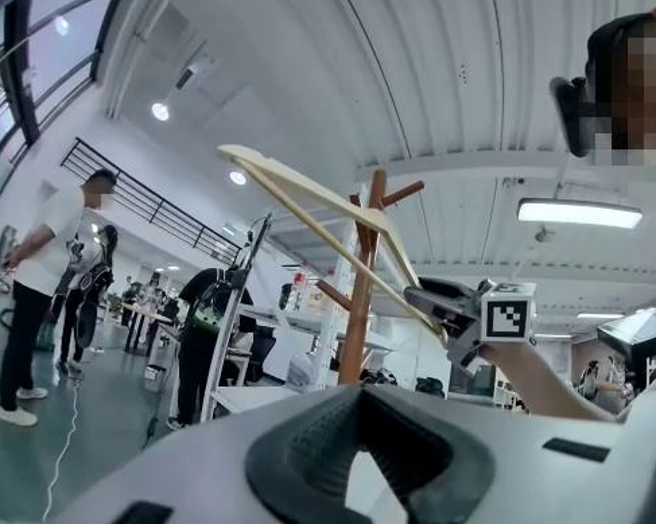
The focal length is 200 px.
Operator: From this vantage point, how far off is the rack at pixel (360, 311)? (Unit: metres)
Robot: 0.30m.
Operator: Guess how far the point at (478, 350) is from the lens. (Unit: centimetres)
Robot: 24cm.
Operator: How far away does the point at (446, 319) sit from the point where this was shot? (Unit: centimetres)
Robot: 27cm.
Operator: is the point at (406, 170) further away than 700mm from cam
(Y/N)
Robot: Y.
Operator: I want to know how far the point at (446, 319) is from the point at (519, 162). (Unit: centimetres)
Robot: 164cm.
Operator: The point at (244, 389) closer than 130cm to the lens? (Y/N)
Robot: Y.
